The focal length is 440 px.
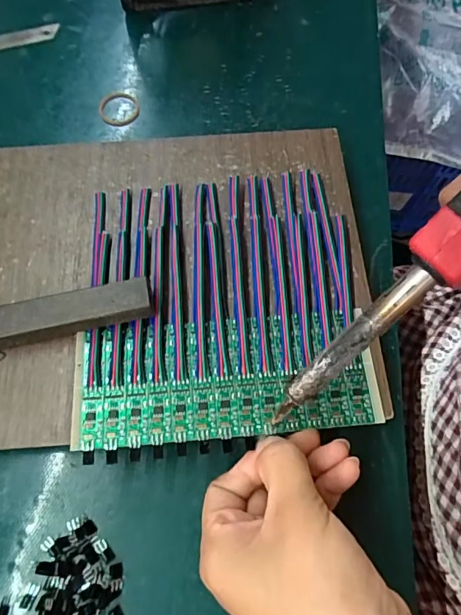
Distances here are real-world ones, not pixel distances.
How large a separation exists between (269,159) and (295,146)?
21mm

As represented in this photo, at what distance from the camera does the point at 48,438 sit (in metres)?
0.238

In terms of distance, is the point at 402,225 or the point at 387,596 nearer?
the point at 387,596

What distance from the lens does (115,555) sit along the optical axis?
244mm

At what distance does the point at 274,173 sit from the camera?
295mm

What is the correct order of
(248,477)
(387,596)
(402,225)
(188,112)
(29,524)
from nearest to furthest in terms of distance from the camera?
1. (387,596)
2. (248,477)
3. (29,524)
4. (188,112)
5. (402,225)

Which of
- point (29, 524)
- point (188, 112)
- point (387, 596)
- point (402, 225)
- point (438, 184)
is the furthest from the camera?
point (402, 225)

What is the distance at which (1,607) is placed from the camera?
23.7 cm

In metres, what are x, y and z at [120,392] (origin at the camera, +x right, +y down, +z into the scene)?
(-0.060, 0.046, 0.243)

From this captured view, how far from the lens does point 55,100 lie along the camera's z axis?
14.19 inches

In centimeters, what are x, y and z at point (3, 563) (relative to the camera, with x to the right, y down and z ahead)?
(-12.4, 13.9, 24.4)

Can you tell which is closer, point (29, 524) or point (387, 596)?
point (387, 596)

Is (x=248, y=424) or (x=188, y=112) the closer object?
(x=248, y=424)

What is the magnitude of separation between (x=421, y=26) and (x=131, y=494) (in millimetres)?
907

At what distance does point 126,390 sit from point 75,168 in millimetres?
158

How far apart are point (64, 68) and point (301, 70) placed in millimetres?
202

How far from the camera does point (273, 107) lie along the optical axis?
1.168 feet

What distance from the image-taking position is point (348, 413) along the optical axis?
9.37 inches

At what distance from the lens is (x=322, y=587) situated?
0.165 metres

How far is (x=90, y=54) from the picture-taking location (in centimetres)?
37.8

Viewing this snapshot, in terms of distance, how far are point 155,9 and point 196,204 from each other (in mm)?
231

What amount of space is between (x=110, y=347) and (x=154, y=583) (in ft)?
0.421

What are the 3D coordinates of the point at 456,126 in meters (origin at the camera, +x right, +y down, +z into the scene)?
(0.382, -0.307, 0.739)
